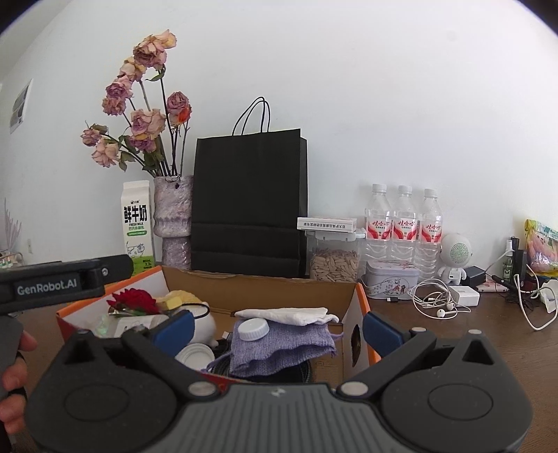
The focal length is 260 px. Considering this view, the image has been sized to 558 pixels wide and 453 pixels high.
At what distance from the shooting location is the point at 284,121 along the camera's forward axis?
22.99 inches

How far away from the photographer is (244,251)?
1.814ft

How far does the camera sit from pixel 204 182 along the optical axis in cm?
55.2

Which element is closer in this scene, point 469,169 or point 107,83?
point 469,169

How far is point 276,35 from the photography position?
1.749 ft

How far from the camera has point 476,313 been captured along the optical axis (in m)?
0.376

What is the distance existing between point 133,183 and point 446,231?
0.780m

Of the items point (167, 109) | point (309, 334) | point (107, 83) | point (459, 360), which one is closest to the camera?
point (459, 360)

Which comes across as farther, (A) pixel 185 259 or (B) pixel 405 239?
(A) pixel 185 259

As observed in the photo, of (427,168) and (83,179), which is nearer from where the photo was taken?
(427,168)

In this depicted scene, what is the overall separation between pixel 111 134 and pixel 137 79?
1.188 feet

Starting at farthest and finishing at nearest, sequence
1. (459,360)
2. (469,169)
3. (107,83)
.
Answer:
(107,83) → (469,169) → (459,360)

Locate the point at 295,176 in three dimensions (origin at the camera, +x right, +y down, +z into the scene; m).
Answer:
(0.030, -0.147, 0.492)

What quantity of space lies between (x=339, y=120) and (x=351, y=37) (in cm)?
26.8

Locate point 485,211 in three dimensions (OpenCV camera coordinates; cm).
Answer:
(52.5, -10.3, 50.3)

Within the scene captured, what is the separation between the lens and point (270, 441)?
0.040m

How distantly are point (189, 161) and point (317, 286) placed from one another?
20.39 inches

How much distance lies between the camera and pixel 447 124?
0.487 m

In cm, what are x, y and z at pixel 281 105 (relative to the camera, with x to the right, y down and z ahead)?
(0.4, -36.8, 57.7)

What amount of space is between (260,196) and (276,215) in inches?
2.03

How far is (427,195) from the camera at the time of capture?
1.688ft

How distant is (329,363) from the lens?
0.929ft

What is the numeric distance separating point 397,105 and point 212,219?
52.4 cm
